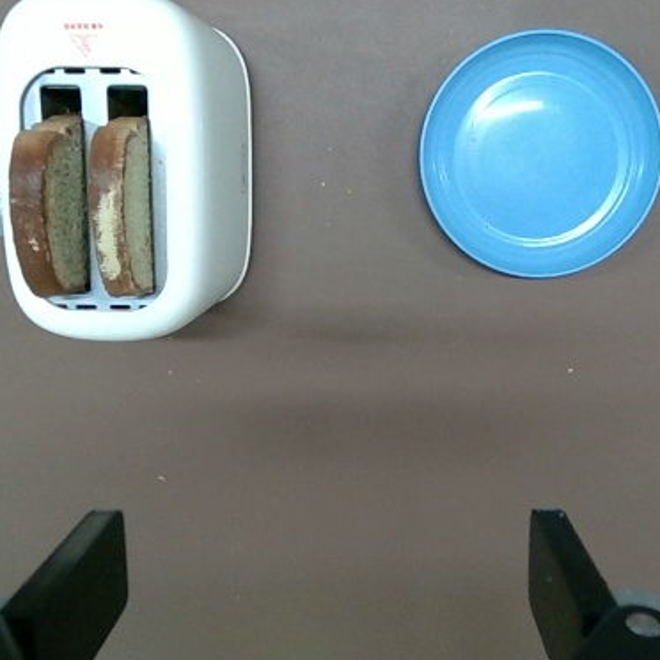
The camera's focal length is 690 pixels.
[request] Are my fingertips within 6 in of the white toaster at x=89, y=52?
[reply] Nope.
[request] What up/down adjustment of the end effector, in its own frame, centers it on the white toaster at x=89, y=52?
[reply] Up 6.6 in.
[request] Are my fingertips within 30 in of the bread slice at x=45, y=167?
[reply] Yep.
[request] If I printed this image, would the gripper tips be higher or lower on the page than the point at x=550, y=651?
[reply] Higher.
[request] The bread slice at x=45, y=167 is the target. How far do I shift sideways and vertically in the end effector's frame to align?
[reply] Left 6.6 in / up 3.8 in.
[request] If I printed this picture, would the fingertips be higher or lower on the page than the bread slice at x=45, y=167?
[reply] Lower.
